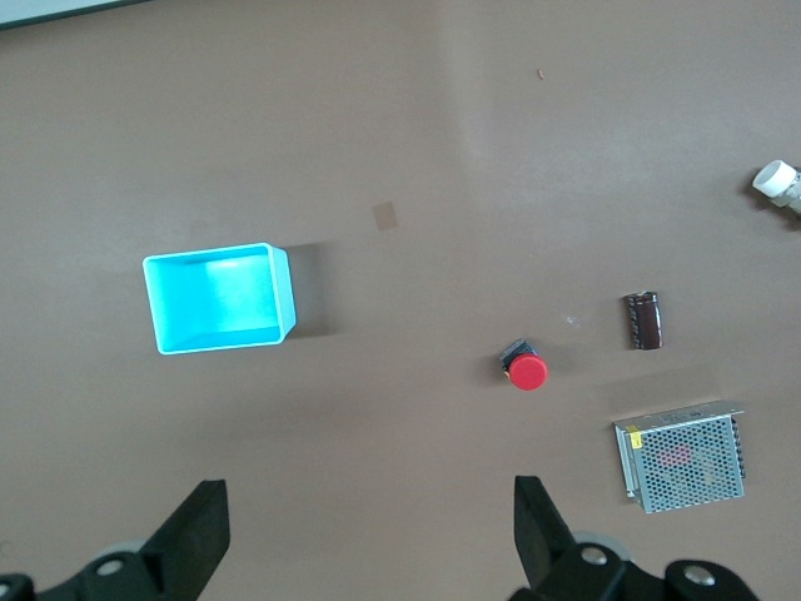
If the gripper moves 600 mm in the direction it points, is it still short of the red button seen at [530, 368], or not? no
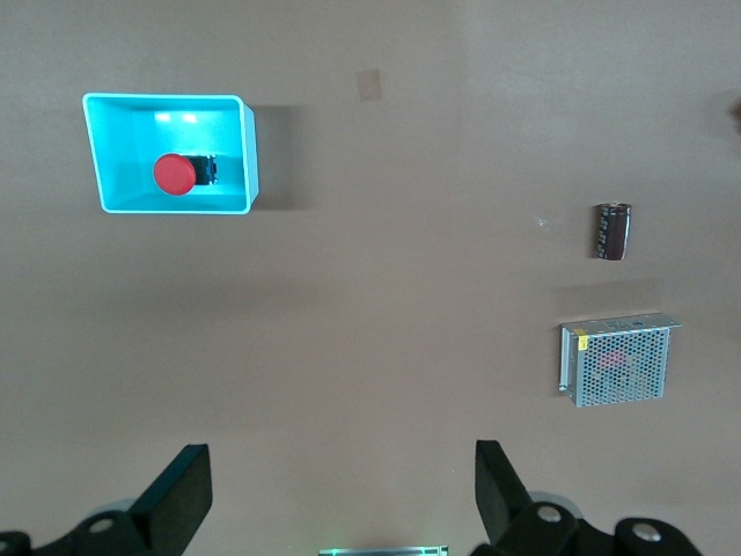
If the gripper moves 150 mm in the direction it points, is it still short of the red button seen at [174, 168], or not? yes
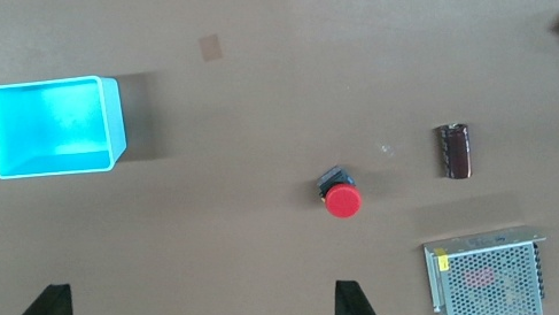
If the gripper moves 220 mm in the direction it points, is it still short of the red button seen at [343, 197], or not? yes
